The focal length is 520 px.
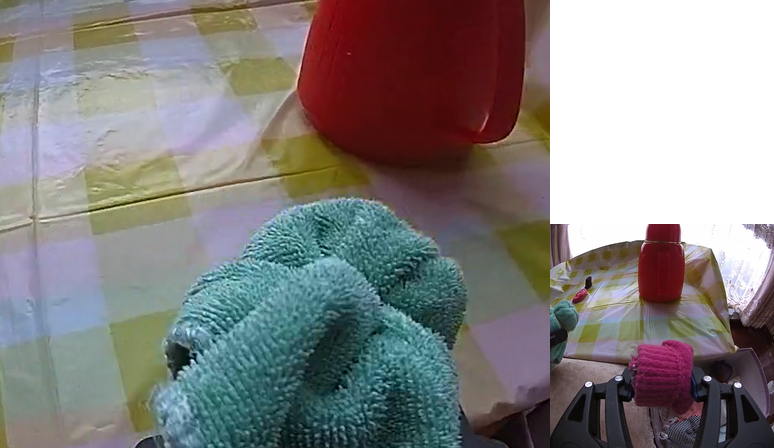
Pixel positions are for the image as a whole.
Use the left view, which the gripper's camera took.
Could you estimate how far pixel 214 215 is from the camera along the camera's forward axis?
0.284m

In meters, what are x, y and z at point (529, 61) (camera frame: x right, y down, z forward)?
(0.219, -0.146, 0.400)

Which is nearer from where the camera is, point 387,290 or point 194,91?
point 387,290

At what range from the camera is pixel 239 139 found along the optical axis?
335 millimetres

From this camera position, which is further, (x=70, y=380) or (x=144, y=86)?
(x=144, y=86)

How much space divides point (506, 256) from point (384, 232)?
0.211 m

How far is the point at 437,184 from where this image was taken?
326 millimetres

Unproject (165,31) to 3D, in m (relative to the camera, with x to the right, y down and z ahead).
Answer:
(-0.101, -0.173, 0.439)

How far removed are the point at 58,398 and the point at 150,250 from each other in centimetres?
9.1

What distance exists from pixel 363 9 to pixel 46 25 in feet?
1.044

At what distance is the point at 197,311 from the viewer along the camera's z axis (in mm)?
78

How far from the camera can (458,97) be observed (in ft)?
0.954

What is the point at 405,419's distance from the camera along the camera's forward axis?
0.077m

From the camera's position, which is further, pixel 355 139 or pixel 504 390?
pixel 355 139

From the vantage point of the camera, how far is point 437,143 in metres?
0.316

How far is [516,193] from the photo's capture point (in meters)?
0.332

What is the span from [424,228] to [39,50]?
347mm
